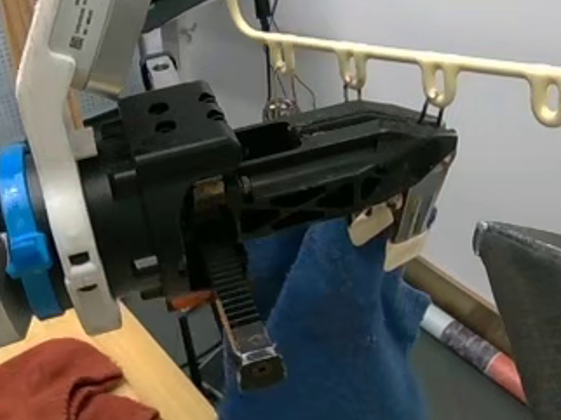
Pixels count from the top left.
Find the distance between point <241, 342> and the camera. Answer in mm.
The estimated depth of point <241, 342> from the camera is 176 millimetres.

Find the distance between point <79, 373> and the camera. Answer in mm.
The estimated depth of point <79, 373> from the camera is 411 millimetres.

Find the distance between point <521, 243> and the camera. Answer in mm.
The estimated depth of point <521, 243> from the camera is 103 millimetres.

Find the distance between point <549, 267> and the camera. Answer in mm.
The estimated depth of point <549, 267> from the camera is 94 millimetres.

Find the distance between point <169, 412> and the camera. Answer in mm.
The estimated depth of point <169, 412> from the camera is 400 millimetres.

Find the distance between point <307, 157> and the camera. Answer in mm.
The estimated depth of point <307, 157> from the camera is 201 millimetres.

